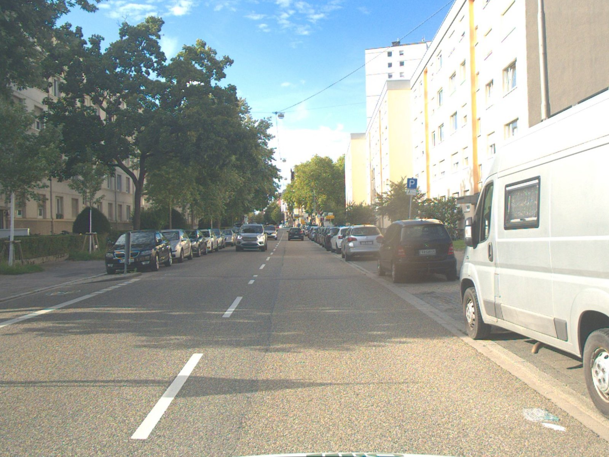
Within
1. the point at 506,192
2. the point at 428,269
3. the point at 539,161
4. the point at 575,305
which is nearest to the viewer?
the point at 575,305

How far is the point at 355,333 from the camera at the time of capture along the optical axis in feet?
28.6

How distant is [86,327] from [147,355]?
2.36 meters

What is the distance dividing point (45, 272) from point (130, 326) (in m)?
15.2

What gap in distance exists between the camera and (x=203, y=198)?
6382 centimetres

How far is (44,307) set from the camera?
12.1m

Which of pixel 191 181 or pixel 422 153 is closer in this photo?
pixel 191 181

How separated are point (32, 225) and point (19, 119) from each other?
23.9 m

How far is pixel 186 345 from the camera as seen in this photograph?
8011 millimetres

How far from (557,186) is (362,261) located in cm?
2067

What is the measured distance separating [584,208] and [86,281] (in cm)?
1711

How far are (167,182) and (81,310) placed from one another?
40757 mm

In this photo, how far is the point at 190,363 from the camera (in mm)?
6934

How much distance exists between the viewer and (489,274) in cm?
742

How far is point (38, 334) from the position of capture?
867 centimetres

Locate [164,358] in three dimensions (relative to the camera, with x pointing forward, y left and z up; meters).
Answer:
(7.18, 1.62, -1.44)

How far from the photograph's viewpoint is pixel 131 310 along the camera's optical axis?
11137 mm

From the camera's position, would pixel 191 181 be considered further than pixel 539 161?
Yes

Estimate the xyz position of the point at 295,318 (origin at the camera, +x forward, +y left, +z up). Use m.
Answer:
(10.27, 0.15, -1.43)

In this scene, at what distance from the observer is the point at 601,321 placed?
16.9ft

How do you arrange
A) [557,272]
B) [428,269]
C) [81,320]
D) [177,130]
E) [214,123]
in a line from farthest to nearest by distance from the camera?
[177,130] > [214,123] > [428,269] > [81,320] > [557,272]

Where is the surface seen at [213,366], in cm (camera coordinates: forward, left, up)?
(698, 102, -148)

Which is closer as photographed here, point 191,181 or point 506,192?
point 506,192
